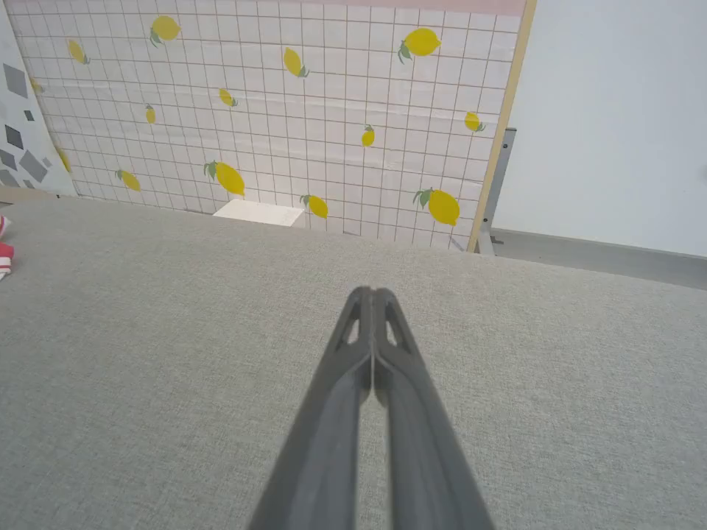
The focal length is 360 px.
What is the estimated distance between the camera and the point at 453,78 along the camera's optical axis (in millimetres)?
757

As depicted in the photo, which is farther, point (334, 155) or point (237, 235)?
point (334, 155)

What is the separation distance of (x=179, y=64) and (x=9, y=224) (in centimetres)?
59.6

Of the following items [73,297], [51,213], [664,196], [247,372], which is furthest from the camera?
[664,196]

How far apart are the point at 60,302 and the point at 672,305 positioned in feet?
1.99

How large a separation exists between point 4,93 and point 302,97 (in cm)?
92.5

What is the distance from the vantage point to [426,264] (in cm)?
41.2

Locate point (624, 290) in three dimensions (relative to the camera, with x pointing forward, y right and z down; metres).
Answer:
(0.392, 0.300, 0.028)

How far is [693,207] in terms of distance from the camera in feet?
3.10

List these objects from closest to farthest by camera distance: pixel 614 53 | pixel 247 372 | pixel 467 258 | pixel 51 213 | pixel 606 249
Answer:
1. pixel 247 372
2. pixel 467 258
3. pixel 51 213
4. pixel 614 53
5. pixel 606 249

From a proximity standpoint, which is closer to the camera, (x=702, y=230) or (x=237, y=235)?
(x=237, y=235)

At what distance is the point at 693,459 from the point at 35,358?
0.47 meters

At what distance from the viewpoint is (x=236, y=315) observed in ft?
1.04

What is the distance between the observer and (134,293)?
1.109 feet

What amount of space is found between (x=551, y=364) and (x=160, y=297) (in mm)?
344

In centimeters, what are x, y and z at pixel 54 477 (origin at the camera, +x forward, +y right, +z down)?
(20.8, -17.5, 12.5)

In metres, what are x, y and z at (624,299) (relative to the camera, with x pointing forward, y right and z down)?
(0.375, 0.288, 0.037)

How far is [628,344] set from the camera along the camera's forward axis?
314mm

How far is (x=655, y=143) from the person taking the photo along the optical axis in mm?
888

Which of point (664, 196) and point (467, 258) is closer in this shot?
point (467, 258)

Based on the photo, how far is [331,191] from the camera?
962 mm

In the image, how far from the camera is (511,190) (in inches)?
40.84

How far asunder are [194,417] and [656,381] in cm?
34.8
